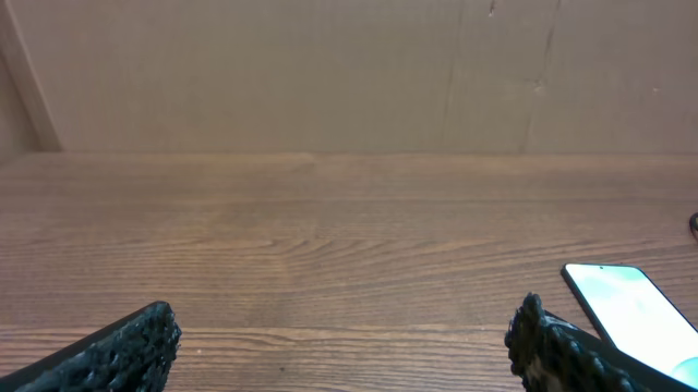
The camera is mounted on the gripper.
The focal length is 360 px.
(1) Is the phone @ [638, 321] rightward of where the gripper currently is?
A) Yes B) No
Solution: A) Yes
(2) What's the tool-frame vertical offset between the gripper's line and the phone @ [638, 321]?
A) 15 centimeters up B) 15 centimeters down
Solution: B) 15 centimeters down
